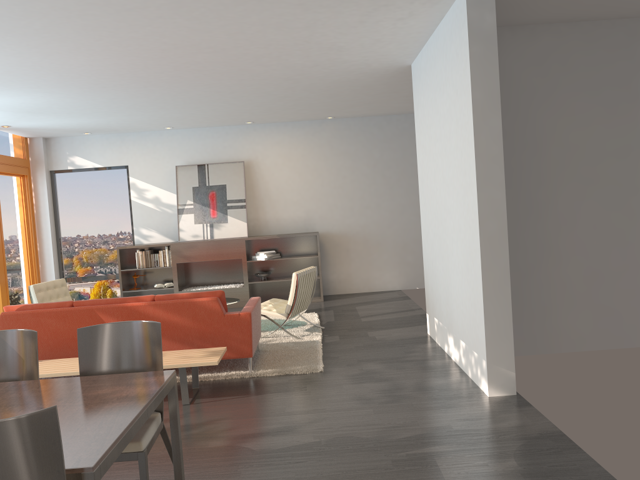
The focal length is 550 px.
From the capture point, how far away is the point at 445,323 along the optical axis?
562 cm

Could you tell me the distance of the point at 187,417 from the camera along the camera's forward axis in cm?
432

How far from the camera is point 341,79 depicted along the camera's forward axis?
22.7ft

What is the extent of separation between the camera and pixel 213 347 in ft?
17.2

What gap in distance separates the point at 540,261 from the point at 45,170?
8324 mm

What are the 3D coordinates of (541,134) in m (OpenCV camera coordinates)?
(2.11, -0.96, 5.28)

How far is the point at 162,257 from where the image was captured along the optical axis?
30.5 feet

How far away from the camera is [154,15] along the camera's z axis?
4.34 metres

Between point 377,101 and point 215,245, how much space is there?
3.53 m

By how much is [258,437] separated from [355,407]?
836mm

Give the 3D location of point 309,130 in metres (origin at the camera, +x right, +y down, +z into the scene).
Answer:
(-0.20, -1.86, 9.89)

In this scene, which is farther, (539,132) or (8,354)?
(539,132)

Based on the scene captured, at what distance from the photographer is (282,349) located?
6119 mm

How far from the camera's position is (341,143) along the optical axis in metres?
9.91

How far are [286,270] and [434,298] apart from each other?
423 centimetres

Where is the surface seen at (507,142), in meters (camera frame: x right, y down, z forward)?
(1.79, -0.89, 5.28)

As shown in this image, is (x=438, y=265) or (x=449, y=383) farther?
(x=438, y=265)

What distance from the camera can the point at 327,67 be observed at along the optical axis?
20.6 feet

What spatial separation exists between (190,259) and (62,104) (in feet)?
10.4

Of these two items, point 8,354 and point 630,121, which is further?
point 630,121

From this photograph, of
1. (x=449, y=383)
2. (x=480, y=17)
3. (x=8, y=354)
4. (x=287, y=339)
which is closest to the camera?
(x=8, y=354)

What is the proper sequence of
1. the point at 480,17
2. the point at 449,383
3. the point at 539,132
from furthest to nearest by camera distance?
the point at 539,132 > the point at 449,383 > the point at 480,17

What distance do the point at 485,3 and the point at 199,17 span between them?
7.33ft
